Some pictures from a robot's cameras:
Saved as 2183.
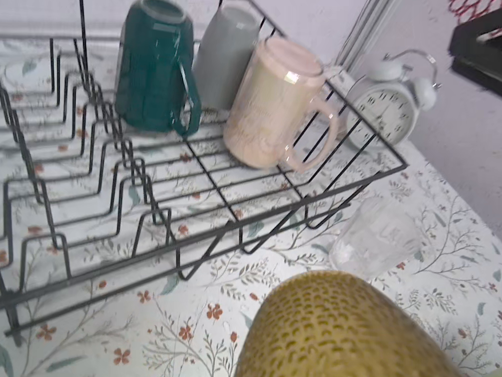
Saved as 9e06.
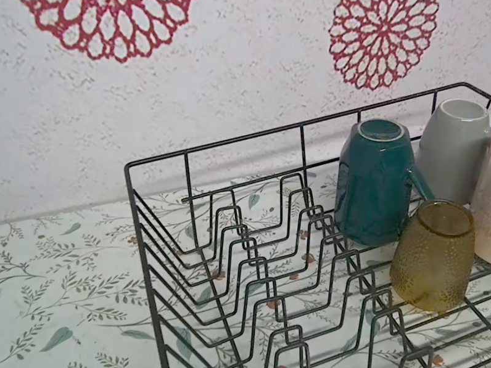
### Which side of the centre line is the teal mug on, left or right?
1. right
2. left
1. right

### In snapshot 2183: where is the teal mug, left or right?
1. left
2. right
1. left

